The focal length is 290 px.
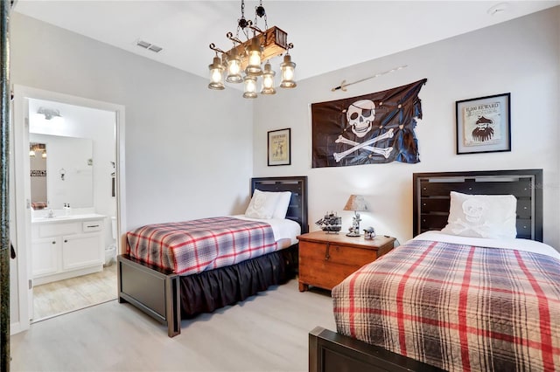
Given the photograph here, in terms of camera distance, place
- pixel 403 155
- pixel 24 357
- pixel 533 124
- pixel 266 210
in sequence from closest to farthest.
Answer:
pixel 24 357
pixel 533 124
pixel 403 155
pixel 266 210

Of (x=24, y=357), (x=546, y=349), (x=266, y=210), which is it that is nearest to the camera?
(x=546, y=349)

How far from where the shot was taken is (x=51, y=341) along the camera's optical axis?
2.28 meters

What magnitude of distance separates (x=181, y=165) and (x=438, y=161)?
9.91 ft

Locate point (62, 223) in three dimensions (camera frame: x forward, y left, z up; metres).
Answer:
(3.62, 2.73, -0.47)

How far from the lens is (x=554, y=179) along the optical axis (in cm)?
248

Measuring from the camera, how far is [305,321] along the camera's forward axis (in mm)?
2572

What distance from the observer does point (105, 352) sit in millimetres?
2109

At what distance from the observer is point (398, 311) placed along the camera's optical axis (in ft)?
4.24

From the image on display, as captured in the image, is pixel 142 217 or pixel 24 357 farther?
pixel 142 217

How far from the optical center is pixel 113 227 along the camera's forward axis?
4.37 meters

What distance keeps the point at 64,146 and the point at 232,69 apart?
336cm

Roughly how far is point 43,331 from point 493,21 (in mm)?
4843

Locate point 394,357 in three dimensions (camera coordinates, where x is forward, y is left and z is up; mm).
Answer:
(1229, -488, -735)

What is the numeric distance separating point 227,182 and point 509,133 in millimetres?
3366

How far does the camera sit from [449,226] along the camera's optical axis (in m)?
2.60

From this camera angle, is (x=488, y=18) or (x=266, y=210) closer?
(x=488, y=18)

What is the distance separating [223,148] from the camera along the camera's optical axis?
425 cm

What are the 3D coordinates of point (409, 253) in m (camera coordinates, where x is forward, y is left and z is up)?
(1.88, -0.84, -0.44)

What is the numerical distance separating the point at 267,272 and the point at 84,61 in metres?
2.90

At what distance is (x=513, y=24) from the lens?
263 cm

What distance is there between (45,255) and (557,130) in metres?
5.48

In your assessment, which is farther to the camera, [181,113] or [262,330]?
[181,113]
